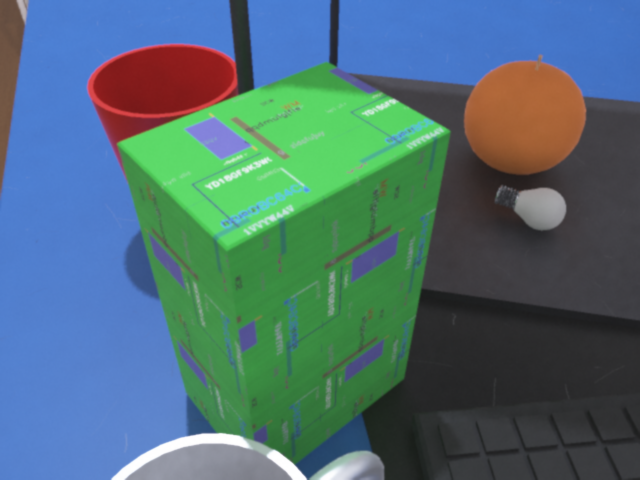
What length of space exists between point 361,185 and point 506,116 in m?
0.24

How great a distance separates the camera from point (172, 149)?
0.20 metres

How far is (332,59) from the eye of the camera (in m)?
0.55

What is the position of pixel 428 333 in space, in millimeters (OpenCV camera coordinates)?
(64, 55, 344)

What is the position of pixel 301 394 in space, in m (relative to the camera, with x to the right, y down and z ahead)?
(-0.008, 0.065, 0.248)

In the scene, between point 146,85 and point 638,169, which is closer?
point 146,85

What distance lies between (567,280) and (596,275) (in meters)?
0.02

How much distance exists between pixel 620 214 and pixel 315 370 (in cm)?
28.1

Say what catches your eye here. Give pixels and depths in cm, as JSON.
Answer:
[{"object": "box", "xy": [289, 250], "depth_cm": 18.6}]

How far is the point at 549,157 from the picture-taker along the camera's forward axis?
406mm

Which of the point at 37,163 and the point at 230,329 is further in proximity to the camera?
the point at 37,163

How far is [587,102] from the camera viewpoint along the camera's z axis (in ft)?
1.71

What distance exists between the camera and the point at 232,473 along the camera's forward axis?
218 mm

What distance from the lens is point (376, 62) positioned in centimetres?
59.2

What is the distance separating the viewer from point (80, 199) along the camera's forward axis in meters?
0.43

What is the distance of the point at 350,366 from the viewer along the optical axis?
0.870ft

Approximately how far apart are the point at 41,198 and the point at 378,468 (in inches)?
13.11

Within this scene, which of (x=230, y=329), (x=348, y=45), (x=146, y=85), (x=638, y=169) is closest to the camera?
(x=230, y=329)
